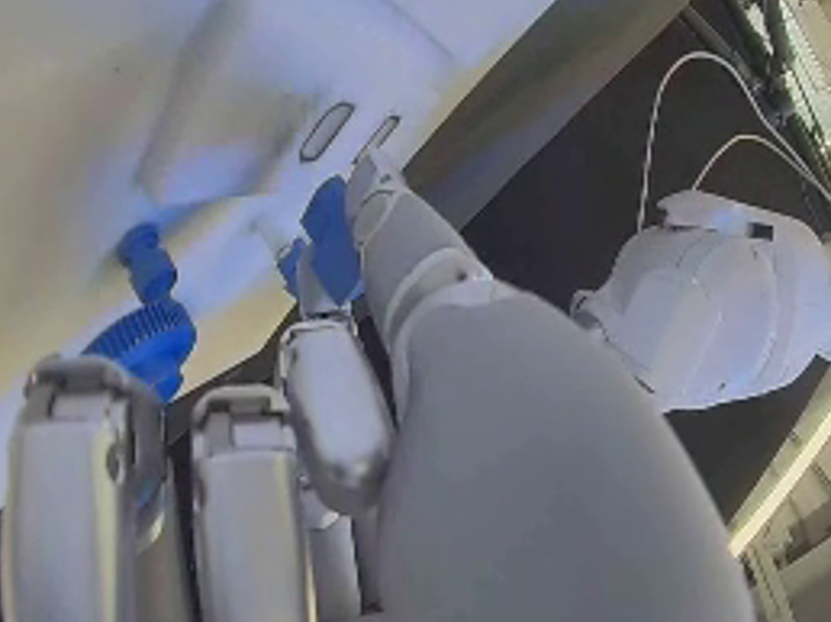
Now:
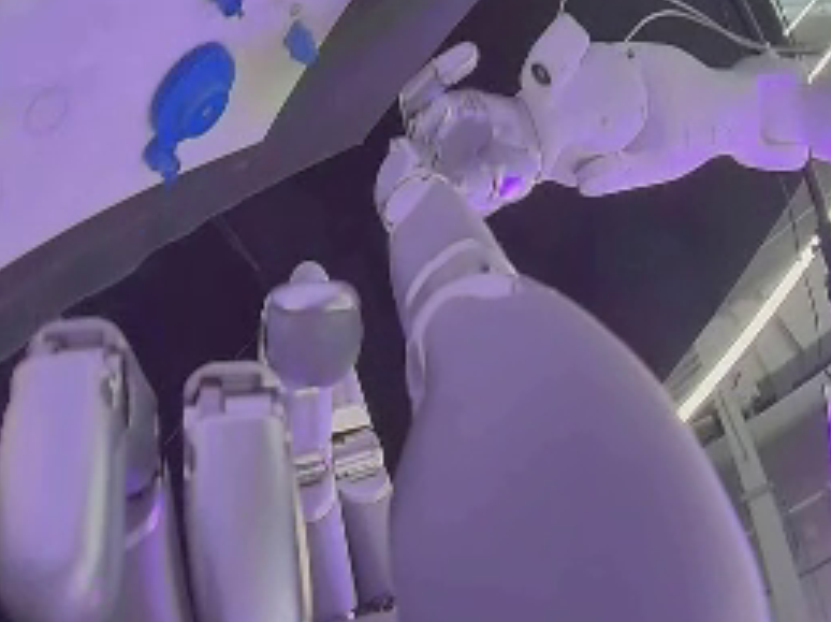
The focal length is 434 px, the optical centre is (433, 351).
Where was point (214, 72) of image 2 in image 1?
[156, 350]
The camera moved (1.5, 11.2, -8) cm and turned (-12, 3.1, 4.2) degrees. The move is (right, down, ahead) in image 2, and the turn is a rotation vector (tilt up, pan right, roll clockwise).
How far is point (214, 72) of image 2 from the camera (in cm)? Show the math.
Same point in image 1: (156, 350)
Lens distortion: too large to triangulate
Depth by eye ≈ 22.0 cm
